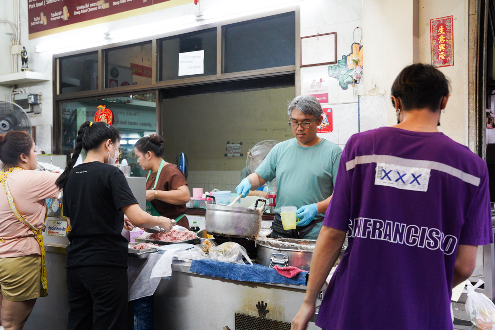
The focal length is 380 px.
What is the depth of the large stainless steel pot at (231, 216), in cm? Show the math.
Edge pixels: (205, 219), (261, 219)
True span ≈ 32.7 cm
Apparent span = 261 − 205 = 56 px
Distance = focal length × true span ÷ apparent span = 380 × 32.7 ÷ 56 = 221.9 cm
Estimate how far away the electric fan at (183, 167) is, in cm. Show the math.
Edge pixels: (186, 155), (186, 180)
True span ≈ 30.7 cm
Apparent span = 180 − 155 = 25 px
Distance = focal length × true span ÷ apparent span = 380 × 30.7 ÷ 25 = 466.6 cm
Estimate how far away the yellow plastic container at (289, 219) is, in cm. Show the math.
Edge pixels: (288, 206), (288, 229)
True span ≈ 13.8 cm
Apparent span = 229 − 206 = 23 px
Distance = focal length × true span ÷ apparent span = 380 × 13.8 ÷ 23 = 228.0 cm
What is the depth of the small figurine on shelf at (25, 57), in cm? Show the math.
Edge pixels: (24, 46), (24, 71)
True span ≈ 39.1 cm
Apparent span = 71 − 46 = 25 px
Distance = focal length × true span ÷ apparent span = 380 × 39.1 ÷ 25 = 594.3 cm
